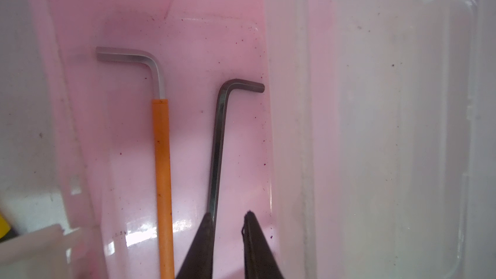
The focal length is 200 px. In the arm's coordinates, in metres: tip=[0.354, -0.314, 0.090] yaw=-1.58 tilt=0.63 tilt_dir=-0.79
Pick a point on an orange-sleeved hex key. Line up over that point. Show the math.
Orange-sleeved hex key: pixel (162, 169)
Going straight down, the gripper lands at: (182, 178)
Offset right in the image ~ -0.017 m
Offset up in the image ~ 0.012 m
Image right, in the arm's axes = (cos(yaw), sin(yaw)) = (cos(-1.58), sin(-1.58)) = (-0.009, -1.000)
Image up, in the arm's axes = (-sin(yaw), cos(yaw)) = (1.000, -0.009)
Move = offset right * image right + offset up * image up = -0.017 * (-0.009, -1.000) + 0.012 * (1.000, -0.009) = (0.012, 0.017) m
Goal = tip + move = (0.354, -0.314) + (0.012, 0.017) = (0.366, -0.297) m
Length of the move = sqrt(0.012**2 + 0.017**2) = 0.021 m
Lined up before moving (within 0.02 m)? 0.021 >= 0.02, so no
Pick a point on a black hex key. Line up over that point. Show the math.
Black hex key: pixel (218, 136)
Going straight down, the gripper lands at: (182, 178)
Offset right in the image ~ 0.031 m
Offset up in the image ~ 0.030 m
Image right, in the arm's axes = (cos(yaw), sin(yaw)) = (cos(-1.58), sin(-1.58)) = (-0.009, -1.000)
Image up, in the arm's axes = (-sin(yaw), cos(yaw)) = (1.000, -0.009)
Move = offset right * image right + offset up * image up = 0.031 * (-0.009, -1.000) + 0.030 * (1.000, -0.009) = (0.030, -0.031) m
Goal = tip + move = (0.354, -0.314) + (0.030, -0.031) = (0.384, -0.345) m
Length of the move = sqrt(0.030**2 + (-0.031)**2) = 0.043 m
Lined up before moving (within 0.02 m)? 0.043 >= 0.02, so no
